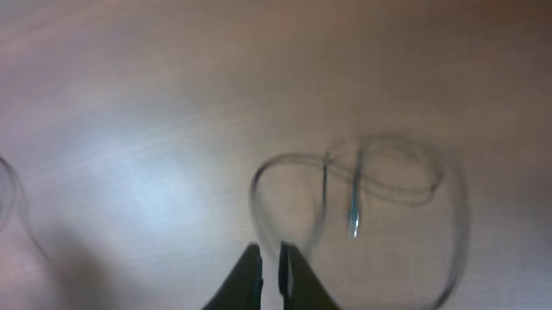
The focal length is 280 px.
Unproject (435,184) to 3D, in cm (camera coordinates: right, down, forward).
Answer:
(16.1, 3.0, 27.6)

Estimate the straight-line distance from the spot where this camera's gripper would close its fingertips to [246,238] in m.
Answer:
0.232

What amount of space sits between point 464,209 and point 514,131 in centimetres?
8.8

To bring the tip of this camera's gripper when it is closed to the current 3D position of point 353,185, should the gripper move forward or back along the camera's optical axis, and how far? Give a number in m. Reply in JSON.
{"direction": "forward", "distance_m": 0.200}

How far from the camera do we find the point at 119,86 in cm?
38.2

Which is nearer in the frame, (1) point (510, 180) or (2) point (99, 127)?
(1) point (510, 180)

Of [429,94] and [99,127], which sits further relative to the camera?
[99,127]

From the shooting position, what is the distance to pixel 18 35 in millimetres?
440

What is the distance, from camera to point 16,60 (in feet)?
1.430

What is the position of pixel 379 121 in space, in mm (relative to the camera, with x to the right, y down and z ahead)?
(112, -34, 295)

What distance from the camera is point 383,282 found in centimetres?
27.8

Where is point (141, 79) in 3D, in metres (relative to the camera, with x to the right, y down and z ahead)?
(-0.178, -0.100, 0.375)

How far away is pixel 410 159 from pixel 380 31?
0.471 feet

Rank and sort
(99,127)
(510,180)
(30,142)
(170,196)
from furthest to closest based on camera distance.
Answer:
(30,142) > (99,127) > (170,196) > (510,180)

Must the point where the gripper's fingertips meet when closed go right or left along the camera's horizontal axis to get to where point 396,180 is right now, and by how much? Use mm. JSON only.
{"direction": "right", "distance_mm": 126}

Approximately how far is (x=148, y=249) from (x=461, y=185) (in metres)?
0.358

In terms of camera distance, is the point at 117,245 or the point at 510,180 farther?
the point at 117,245

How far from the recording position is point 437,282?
0.267 m

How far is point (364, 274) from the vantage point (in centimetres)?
28.3

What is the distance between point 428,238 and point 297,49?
9.66 inches

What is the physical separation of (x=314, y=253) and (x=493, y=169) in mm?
194

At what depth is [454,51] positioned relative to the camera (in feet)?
0.933

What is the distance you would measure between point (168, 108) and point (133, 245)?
180 millimetres

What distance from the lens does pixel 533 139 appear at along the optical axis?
260mm

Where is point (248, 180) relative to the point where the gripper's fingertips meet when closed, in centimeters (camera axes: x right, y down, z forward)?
(-2.8, -0.4, 22.9)

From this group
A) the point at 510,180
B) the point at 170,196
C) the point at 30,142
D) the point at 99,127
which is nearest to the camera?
the point at 510,180

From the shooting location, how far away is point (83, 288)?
1.190ft
